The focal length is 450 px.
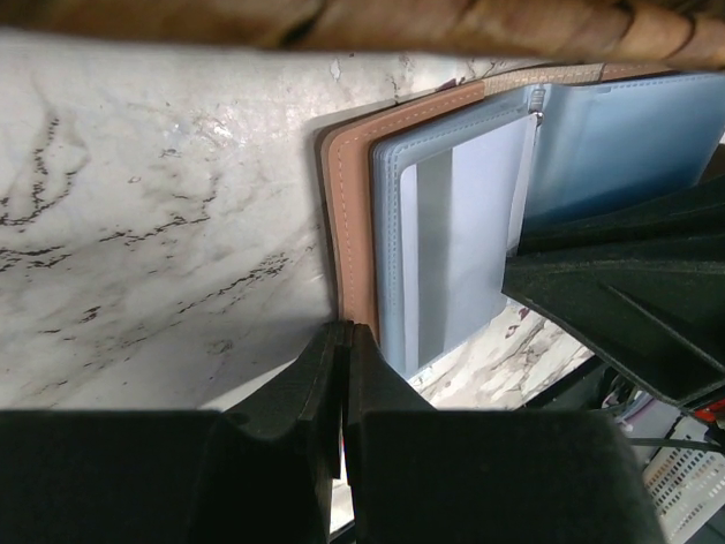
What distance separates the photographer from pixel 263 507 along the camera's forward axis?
0.159ft

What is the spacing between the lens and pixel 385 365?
10.4 cm

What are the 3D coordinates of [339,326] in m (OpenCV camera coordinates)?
(-0.007, 0.017, 0.139)

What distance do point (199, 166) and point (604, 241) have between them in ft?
0.45

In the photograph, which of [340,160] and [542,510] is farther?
[340,160]

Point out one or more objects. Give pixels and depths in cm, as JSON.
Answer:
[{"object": "whitish credit card", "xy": [467, 236], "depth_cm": 15.0}]

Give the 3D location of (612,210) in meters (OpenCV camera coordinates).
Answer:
(0.101, -0.025, 0.181)

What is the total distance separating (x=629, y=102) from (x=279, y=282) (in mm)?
132

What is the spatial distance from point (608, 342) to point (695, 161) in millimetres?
83

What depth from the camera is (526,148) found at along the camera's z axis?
149 millimetres

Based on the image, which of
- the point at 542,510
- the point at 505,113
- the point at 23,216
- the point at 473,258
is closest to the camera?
the point at 542,510

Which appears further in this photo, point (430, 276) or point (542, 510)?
point (430, 276)

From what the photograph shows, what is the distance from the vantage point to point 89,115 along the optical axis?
84 millimetres

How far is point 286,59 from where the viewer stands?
3.93 inches

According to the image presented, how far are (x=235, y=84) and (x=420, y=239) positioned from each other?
0.07 m

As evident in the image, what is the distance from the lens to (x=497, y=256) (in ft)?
0.55

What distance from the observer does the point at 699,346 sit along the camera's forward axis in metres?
0.15

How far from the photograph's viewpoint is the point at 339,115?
11.4 cm
